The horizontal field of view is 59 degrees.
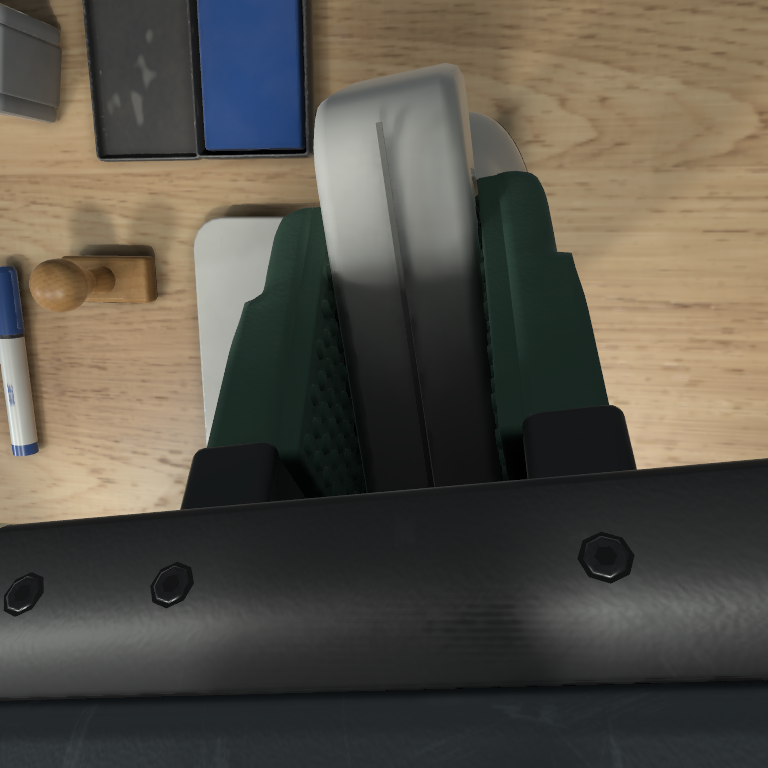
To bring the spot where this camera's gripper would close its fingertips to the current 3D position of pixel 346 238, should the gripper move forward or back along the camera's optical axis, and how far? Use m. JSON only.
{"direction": "back", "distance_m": 0.025}

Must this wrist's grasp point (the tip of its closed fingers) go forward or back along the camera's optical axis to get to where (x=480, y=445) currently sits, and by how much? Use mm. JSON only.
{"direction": "back", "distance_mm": 23}

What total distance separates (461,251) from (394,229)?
0.42 inches

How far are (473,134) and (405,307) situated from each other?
0.486ft

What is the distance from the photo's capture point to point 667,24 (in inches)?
14.33

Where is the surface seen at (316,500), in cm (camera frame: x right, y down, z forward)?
(-0.7, 1.2, 7.2)

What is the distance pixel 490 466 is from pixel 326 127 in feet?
0.19

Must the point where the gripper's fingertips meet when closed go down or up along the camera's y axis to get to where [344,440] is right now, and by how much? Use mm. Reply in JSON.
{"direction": "down", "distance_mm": 31}

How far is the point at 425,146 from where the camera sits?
10.0cm

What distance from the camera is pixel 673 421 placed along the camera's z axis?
0.41 m

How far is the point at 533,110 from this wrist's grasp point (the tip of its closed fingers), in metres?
0.30

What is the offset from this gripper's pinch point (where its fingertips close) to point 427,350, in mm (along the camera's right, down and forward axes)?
(-1, 17, -24)

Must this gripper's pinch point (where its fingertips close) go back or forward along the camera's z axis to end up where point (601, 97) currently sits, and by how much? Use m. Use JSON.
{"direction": "forward", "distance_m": 0.249}

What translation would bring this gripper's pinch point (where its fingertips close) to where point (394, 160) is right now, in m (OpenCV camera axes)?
(-0.006, -0.012, -0.028)

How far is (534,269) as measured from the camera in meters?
0.10

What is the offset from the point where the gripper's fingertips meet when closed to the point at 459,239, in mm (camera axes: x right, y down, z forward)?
(4, 0, -28)

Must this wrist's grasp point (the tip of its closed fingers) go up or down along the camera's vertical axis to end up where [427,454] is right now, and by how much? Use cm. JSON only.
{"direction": "down", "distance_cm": 3.3}

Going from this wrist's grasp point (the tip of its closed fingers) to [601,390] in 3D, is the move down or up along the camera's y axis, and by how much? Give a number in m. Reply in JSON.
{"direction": "down", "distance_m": 0.023}

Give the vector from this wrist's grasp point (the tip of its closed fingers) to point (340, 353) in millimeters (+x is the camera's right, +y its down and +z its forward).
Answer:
(-15, 17, -18)

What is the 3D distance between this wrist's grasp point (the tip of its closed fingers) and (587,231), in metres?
0.30
